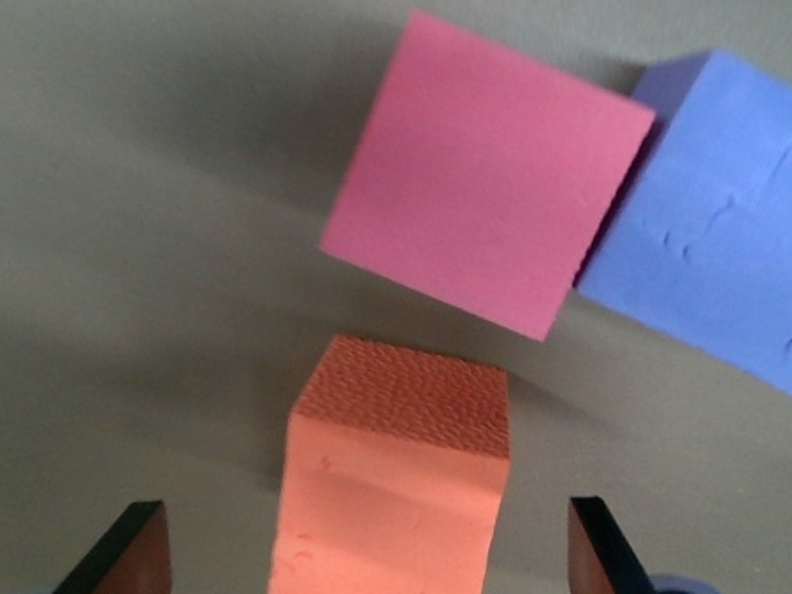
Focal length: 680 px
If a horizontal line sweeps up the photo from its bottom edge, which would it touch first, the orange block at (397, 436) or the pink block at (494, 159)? the orange block
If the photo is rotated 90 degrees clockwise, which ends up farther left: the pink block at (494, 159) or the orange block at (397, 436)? the orange block
